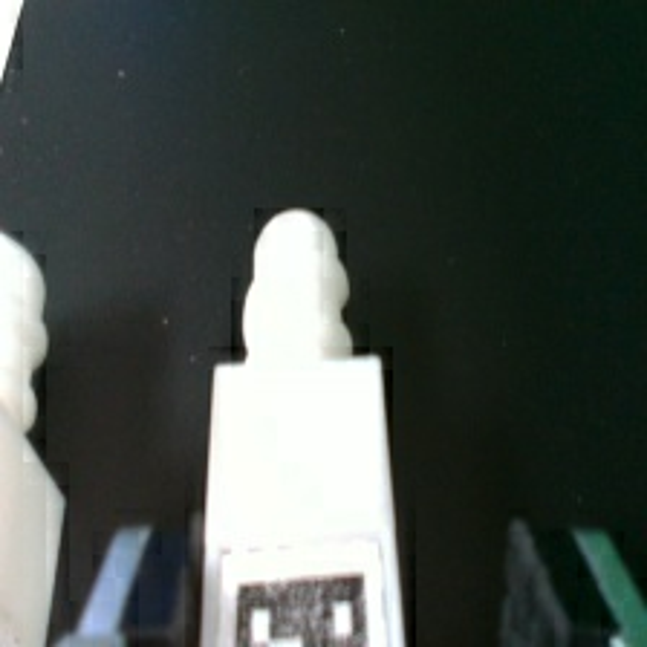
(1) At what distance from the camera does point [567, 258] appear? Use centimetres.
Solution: 13.3 cm
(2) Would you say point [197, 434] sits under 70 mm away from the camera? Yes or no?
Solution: No
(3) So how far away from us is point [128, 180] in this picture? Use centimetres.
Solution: 13.7 cm
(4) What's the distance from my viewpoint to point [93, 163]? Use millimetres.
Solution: 138 mm
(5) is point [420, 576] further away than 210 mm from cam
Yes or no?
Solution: No
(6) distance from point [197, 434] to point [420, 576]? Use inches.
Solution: 2.2 in
